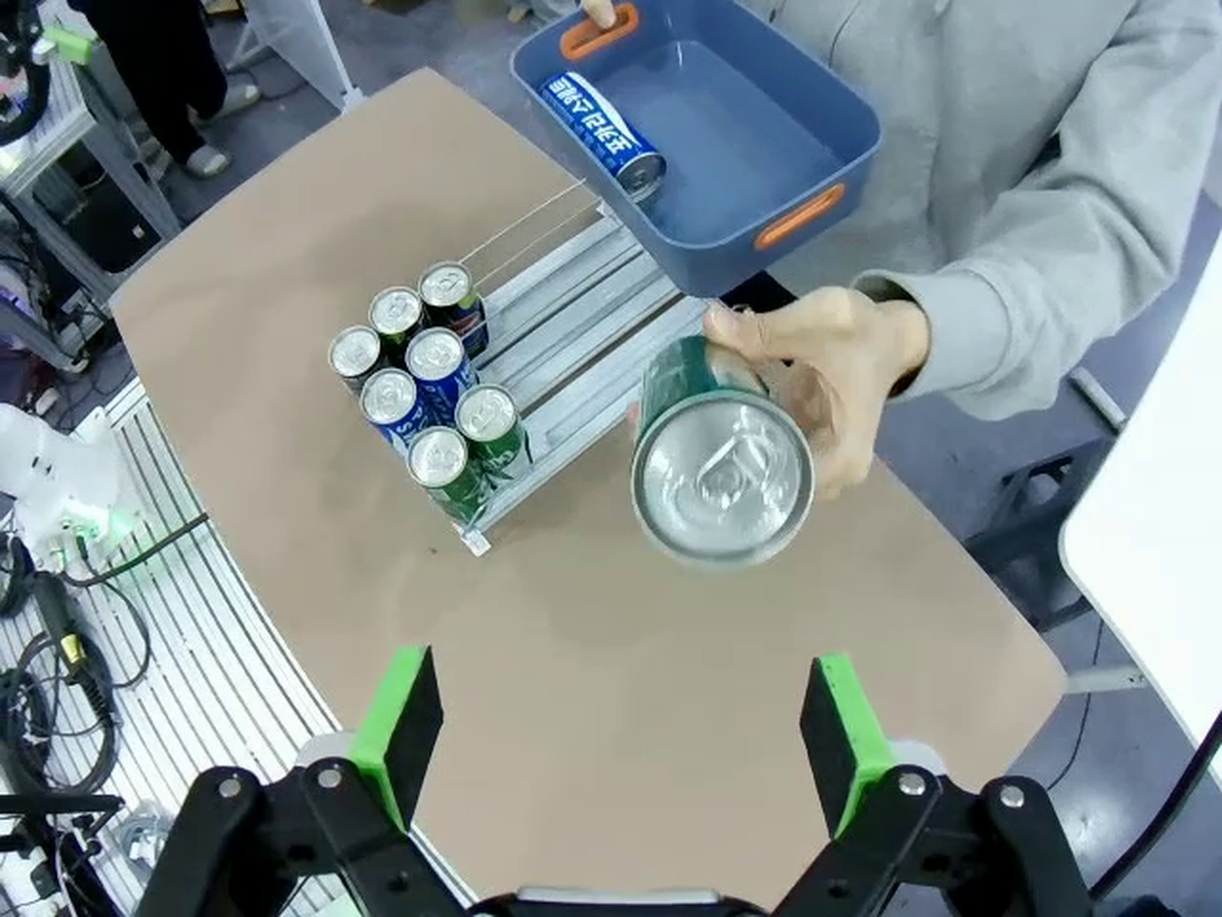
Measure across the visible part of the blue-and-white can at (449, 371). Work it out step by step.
Physical size ≈ 4.6 cm
Edges: (421, 387), (468, 361)
Size in pixels = √((468 - 421)² + (387 - 361)²) = 54 px
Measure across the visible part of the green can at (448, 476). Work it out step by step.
Physical size ≈ 4.5 cm
Edges: (430, 495), (468, 457)
Size in pixels = √((468 - 430)² + (495 - 457)²) = 54 px
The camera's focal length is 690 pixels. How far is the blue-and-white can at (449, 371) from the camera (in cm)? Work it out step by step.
Distance = focal length · physical size / size in pixels = 690 · 4.6 / 54 = 58.8 cm
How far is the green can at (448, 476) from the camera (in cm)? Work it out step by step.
Distance = focal length · physical size / size in pixels = 690 · 4.5 / 54 = 57.5 cm
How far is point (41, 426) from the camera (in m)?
0.67
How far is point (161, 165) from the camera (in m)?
1.92
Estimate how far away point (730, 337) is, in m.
0.30
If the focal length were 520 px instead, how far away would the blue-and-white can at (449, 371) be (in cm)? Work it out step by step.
Distance = focal length · physical size / size in pixels = 520 · 4.6 / 54 = 44.3 cm
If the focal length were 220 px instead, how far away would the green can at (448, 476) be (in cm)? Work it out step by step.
Distance = focal length · physical size / size in pixels = 220 · 4.5 / 54 = 18.3 cm
